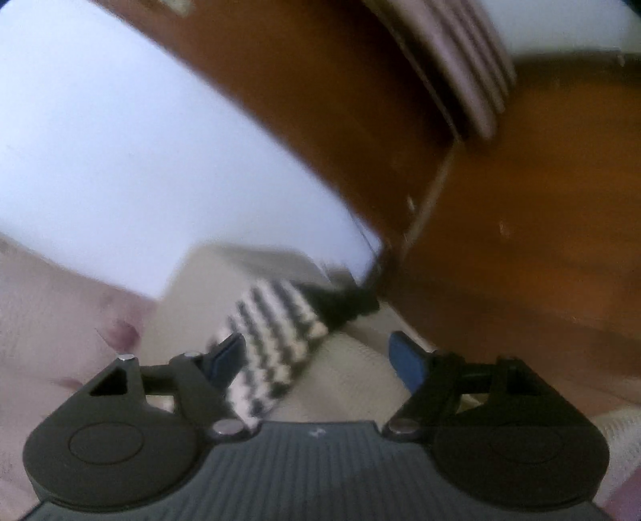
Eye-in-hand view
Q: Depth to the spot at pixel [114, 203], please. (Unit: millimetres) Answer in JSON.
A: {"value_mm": 417}
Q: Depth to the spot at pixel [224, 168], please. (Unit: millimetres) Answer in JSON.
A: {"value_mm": 517}
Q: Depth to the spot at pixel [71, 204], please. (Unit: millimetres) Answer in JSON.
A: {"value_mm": 369}
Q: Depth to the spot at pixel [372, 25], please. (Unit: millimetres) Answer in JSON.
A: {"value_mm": 577}
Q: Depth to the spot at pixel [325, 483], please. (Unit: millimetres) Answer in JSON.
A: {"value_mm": 42}
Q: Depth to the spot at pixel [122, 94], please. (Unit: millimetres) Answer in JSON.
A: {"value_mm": 369}
